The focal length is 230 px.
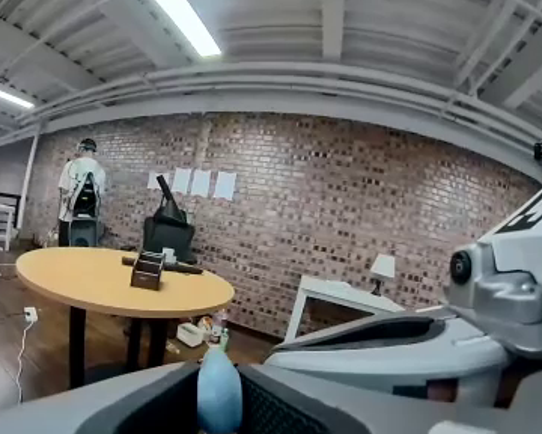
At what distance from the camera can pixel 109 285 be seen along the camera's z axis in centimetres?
61.2

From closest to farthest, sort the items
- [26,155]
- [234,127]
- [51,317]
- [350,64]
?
[51,317], [350,64], [234,127], [26,155]

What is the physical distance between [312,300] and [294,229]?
721 mm

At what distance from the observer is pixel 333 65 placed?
193.0 centimetres

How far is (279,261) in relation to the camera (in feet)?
7.465

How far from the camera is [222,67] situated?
2.094 meters

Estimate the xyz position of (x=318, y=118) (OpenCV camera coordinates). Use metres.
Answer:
(0.524, -1.048, 2.435)

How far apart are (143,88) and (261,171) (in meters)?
1.814

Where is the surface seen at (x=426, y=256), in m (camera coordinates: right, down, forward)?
(1.541, 0.337, 2.102)

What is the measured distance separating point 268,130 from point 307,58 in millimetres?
877

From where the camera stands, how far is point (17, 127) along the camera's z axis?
118.07 inches

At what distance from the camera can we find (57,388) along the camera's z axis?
2.158 feet

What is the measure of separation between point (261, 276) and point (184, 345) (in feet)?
3.352

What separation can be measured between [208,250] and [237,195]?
682mm

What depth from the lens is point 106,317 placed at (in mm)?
1588

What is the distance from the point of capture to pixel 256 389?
0.074 metres

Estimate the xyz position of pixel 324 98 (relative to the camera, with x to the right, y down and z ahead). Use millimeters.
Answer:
(611, -1285, 2452)

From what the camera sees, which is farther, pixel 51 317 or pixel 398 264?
pixel 398 264

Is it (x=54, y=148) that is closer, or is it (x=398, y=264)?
(x=398, y=264)

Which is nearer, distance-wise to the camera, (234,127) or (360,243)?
(360,243)

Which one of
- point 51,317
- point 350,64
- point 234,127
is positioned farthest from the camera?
point 234,127

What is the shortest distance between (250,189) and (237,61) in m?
1.492

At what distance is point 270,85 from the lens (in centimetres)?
224.5
